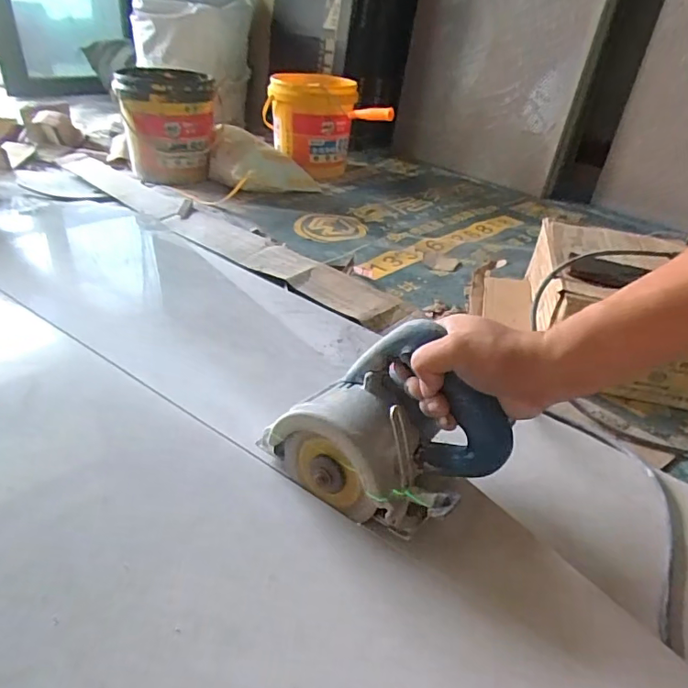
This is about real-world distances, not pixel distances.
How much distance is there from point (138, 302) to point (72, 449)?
25.7cm

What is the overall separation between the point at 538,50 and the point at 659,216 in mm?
559

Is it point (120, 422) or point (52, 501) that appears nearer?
point (52, 501)

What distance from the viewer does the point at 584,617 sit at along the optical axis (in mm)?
381

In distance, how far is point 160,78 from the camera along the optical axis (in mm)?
1220

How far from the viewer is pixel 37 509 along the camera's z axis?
43.3 cm

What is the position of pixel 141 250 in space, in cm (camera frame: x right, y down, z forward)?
(-32.6, -15.0, 82.8)

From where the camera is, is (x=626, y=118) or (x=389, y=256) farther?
(x=626, y=118)

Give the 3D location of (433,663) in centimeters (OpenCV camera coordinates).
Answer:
(6.0, 21.4, 34.4)

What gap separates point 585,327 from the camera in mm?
350

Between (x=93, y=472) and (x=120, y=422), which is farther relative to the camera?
(x=120, y=422)

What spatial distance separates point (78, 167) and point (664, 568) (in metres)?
1.401

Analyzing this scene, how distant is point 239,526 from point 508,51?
149.3 centimetres

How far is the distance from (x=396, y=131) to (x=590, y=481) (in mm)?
1275

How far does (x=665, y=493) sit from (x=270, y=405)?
43.4cm

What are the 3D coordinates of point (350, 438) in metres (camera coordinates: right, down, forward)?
(0.005, 0.073, 0.399)

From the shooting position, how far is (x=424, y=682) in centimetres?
33.6

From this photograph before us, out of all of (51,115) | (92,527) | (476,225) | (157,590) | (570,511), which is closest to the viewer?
(157,590)

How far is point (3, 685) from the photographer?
0.317 meters

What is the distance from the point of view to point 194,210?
1.131 m

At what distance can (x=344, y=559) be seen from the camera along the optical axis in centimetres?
40.7

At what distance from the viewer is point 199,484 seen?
46.1 cm

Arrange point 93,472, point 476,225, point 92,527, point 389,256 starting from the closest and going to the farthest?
1. point 92,527
2. point 93,472
3. point 389,256
4. point 476,225
